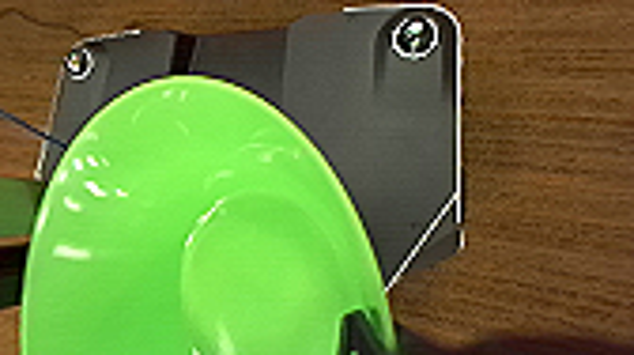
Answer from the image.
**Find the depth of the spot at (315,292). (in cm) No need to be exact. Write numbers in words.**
Sixteen centimetres

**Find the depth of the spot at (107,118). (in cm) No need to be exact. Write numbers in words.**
Sixteen centimetres

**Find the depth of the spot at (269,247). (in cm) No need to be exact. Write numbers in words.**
Seventeen centimetres

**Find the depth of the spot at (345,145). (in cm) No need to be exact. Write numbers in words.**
Forty-three centimetres

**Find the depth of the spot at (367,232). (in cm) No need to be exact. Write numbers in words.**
Forty centimetres

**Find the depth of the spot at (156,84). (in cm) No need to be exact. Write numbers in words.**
Sixteen centimetres

